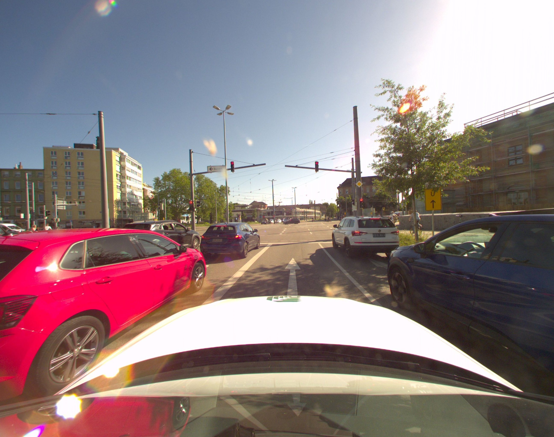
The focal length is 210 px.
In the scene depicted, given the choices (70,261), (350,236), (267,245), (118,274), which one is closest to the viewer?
(70,261)

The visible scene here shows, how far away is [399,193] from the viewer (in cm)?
957

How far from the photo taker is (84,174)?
2260 inches

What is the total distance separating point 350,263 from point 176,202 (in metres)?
70.8

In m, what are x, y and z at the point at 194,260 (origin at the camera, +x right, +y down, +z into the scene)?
(-1.79, 0.89, 4.31)

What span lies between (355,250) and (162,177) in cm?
7753

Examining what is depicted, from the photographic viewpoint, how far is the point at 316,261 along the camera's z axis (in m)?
7.46

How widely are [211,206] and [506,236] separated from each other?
77.5 metres

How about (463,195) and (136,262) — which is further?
(463,195)

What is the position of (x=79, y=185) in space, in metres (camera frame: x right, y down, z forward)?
(-55.70, -8.63, 57.23)

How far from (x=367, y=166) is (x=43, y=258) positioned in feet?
36.6

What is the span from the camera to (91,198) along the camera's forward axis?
57672 millimetres

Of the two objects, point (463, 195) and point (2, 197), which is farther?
point (2, 197)

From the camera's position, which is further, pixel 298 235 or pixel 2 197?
pixel 2 197

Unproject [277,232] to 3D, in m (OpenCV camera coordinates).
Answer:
(-0.48, 1.81, 25.76)

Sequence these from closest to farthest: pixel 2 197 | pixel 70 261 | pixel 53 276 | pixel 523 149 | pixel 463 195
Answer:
pixel 53 276 → pixel 70 261 → pixel 523 149 → pixel 463 195 → pixel 2 197

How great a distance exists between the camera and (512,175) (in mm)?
25663

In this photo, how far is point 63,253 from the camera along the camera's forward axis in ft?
6.75

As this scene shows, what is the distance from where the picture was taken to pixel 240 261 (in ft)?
25.5

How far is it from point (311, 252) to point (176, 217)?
7371 cm

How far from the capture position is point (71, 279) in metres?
2.00

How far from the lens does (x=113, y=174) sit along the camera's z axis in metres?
60.0

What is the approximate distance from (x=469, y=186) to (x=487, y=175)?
103 inches
